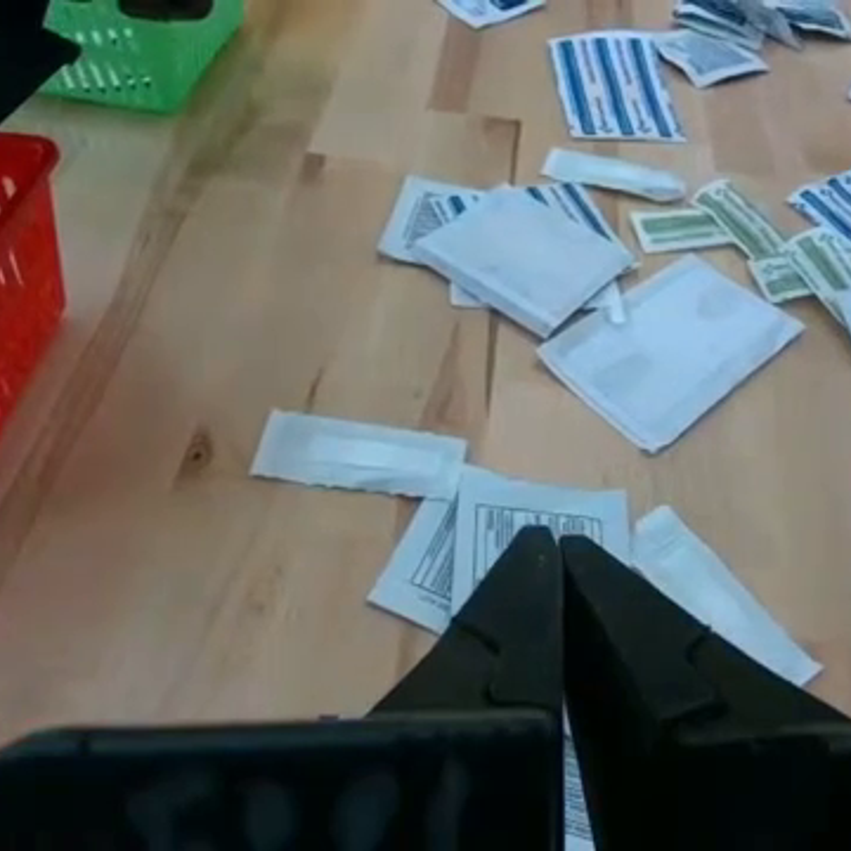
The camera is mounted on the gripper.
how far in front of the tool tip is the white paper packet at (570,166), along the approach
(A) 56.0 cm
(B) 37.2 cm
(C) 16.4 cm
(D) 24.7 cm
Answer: D
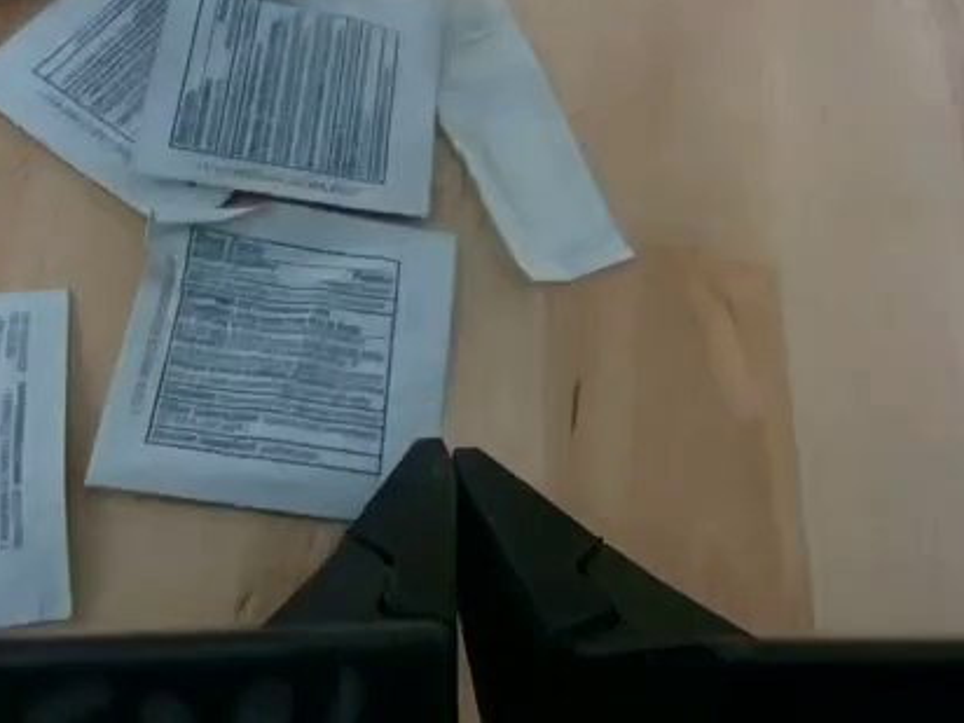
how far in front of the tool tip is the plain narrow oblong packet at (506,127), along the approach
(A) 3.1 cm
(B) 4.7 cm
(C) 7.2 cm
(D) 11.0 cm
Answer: B
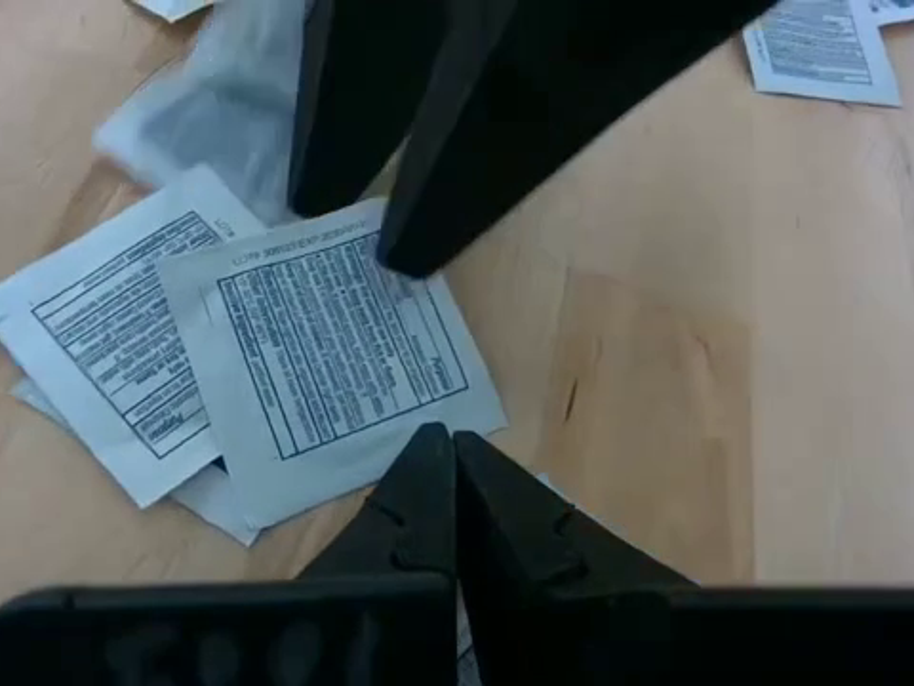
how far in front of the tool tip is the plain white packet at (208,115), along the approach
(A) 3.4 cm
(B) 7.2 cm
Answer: A
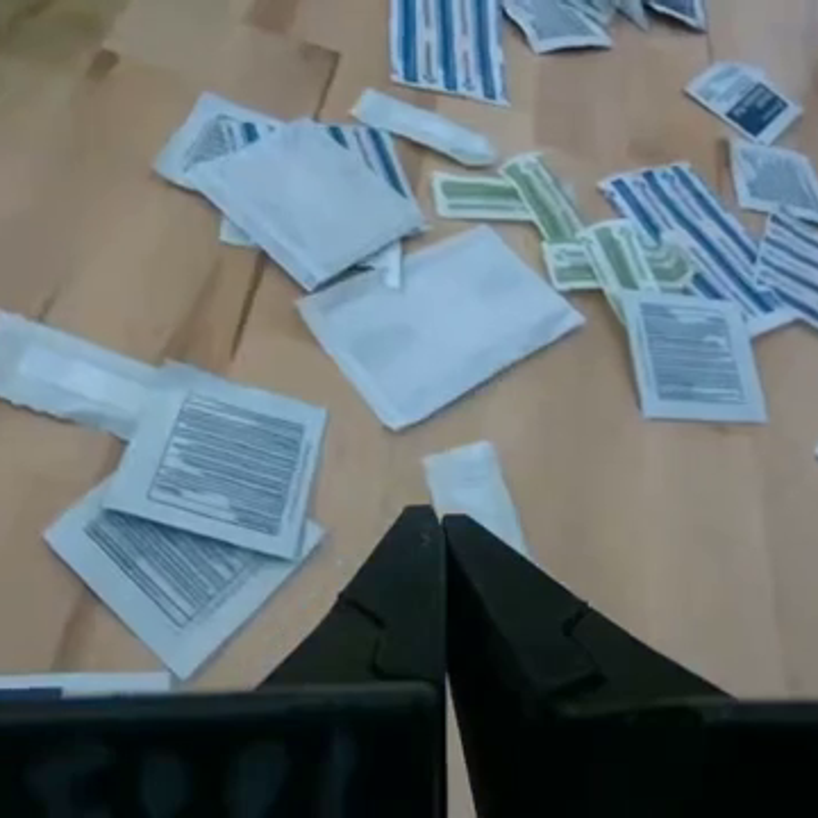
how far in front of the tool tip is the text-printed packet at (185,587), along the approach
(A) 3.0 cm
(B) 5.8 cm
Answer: B
